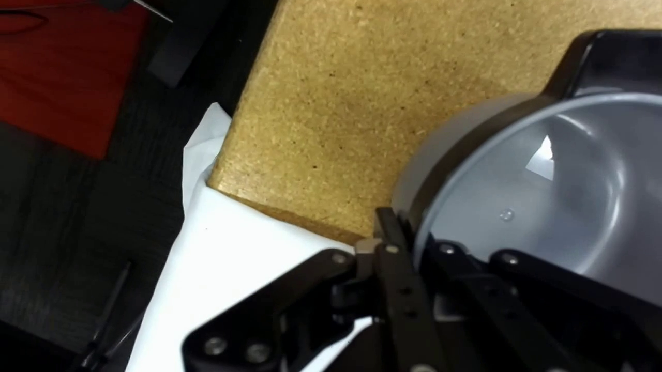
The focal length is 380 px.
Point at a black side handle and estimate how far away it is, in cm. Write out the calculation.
Position in the image: (626, 62)
Opposite edges: (600, 30), (603, 92)
Apparent span = √((603 − 600)² + (92 − 30)²) = 62 px
Actual span ≈ 1.9 cm
Distance = focal length × actual span / apparent span = 380 × 1.9 / 62 = 11.6 cm
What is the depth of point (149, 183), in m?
0.96
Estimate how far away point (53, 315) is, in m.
1.05
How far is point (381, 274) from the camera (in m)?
0.11
